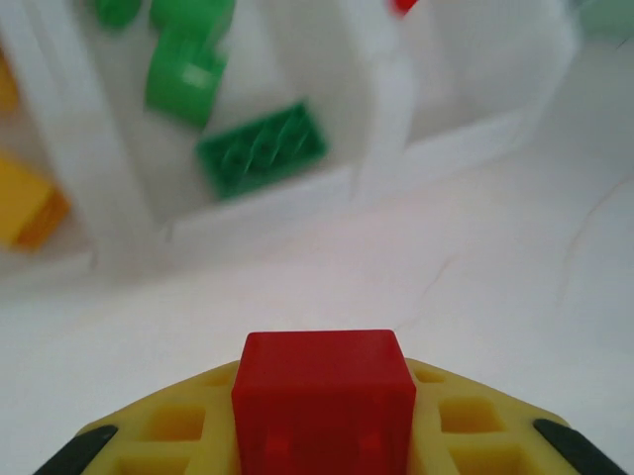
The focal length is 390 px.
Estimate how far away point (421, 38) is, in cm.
26.7
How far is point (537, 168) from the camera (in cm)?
29.3
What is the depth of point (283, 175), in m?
0.204
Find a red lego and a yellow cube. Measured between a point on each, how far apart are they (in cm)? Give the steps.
Red lego: pixel (322, 398), depth ~ 6.7 cm
Yellow cube: pixel (34, 207), depth ~ 15.7 cm
Offset across the image ~ 12.3 cm
Depth offset = 15.7 - 6.7 = 9.0 cm
Distance = sqrt(offset across the image**2 + depth offset**2) = sqrt(12.3**2 + 9.0**2) = 15.2 cm
